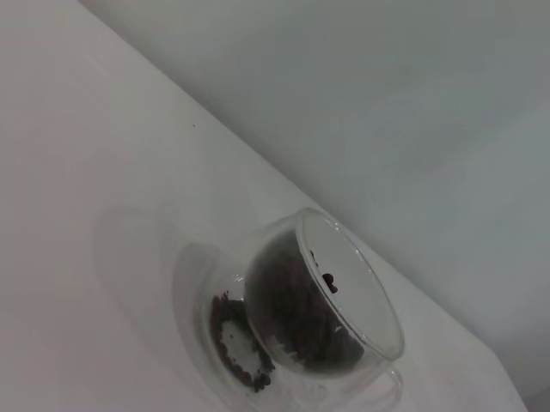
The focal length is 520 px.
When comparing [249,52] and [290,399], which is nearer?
[290,399]

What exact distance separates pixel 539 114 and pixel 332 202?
23.5 cm

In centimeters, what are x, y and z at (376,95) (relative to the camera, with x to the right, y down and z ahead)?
(10.3, -10.8, 50.3)

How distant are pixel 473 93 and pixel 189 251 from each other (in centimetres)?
35.7

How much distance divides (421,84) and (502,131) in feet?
0.417

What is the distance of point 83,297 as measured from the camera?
8.65 inches

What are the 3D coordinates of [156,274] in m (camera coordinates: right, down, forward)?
(-0.058, 0.034, 0.268)

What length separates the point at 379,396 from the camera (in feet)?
1.346

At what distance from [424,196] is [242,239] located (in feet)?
1.062

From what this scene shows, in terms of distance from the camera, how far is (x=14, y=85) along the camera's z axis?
0.873 ft

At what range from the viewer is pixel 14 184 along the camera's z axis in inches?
8.88

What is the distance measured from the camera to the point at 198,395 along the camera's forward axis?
24.0 centimetres

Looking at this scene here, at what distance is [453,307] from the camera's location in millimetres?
800

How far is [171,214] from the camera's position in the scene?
1.034ft

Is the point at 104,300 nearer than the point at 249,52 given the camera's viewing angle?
Yes

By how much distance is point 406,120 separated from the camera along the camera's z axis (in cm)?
53.3

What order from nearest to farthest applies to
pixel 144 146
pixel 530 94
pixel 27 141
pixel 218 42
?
pixel 27 141 < pixel 144 146 < pixel 218 42 < pixel 530 94

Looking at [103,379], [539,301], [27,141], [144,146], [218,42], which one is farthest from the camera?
[539,301]

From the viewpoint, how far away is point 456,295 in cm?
77.9

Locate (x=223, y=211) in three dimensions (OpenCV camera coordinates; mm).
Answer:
(-33, 2, 375)

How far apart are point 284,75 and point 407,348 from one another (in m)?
0.301

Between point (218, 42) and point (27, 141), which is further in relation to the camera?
point (218, 42)

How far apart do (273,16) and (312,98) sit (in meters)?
0.092
